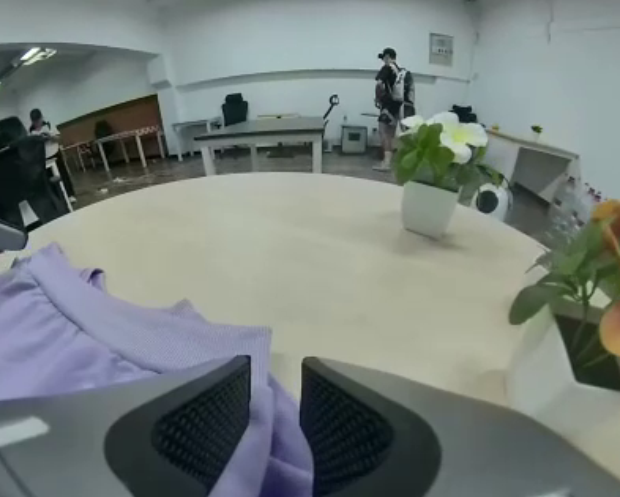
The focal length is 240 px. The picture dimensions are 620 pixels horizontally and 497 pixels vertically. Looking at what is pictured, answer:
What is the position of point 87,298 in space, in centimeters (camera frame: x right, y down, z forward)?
(-19.9, 4.8, 16.1)

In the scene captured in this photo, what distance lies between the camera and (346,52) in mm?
3347

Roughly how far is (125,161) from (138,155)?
396 millimetres

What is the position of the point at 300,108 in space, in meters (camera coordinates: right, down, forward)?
(-0.124, -2.542, 3.948)

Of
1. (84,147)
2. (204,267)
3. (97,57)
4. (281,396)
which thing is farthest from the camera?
(84,147)

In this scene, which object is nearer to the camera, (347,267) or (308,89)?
(347,267)

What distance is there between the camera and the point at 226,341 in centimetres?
14.9

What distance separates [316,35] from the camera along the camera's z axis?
10.466 ft

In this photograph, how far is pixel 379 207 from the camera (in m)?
0.375

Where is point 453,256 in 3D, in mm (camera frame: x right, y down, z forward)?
(169, 10, 265)

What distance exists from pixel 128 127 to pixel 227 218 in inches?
232.03

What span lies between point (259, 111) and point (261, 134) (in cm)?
338.7

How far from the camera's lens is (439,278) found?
233 millimetres

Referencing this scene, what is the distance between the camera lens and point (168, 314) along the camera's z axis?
6.50 inches

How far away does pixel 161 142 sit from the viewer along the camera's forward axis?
4276 millimetres

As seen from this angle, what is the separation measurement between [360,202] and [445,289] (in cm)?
21.0

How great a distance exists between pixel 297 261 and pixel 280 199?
0.176 metres

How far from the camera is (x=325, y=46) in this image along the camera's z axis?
10.816 feet

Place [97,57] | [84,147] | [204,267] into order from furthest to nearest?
[84,147] → [97,57] → [204,267]

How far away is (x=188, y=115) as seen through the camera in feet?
13.266

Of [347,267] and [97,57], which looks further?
[97,57]

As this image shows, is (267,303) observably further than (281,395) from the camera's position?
Yes

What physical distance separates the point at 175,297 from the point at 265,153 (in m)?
4.282
